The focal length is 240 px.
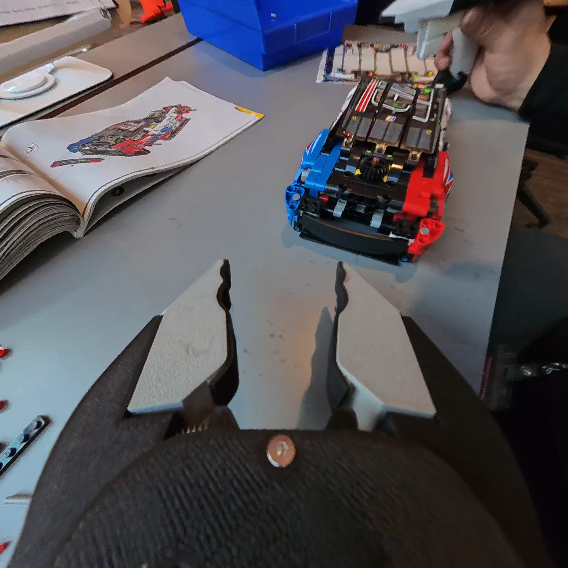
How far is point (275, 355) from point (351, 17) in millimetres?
582

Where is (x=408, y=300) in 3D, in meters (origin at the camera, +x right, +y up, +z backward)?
(0.098, -0.013, -0.187)

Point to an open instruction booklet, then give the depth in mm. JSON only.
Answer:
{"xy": [101, 153], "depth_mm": 259}

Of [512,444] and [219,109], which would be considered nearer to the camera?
[512,444]

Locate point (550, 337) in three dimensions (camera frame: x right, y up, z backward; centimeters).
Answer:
(23.9, -4.8, -21.3)

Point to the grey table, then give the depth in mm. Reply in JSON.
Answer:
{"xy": [215, 233], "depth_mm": 227}

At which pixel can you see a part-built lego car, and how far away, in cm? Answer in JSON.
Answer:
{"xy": [378, 172], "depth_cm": 17.6}

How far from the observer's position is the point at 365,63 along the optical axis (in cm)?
40.2

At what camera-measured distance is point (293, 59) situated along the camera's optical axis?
1.360 feet

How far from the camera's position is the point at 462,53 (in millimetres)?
285

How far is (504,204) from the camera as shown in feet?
0.77

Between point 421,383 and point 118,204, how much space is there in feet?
0.95

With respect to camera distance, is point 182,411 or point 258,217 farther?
point 258,217

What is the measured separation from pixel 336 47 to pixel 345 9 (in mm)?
47

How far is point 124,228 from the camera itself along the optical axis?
0.23 m

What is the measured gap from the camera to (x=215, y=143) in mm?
299

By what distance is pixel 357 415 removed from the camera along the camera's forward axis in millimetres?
68

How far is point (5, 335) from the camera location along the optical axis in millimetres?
182

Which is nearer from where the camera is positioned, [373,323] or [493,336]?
[373,323]

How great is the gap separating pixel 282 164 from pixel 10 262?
0.27 meters
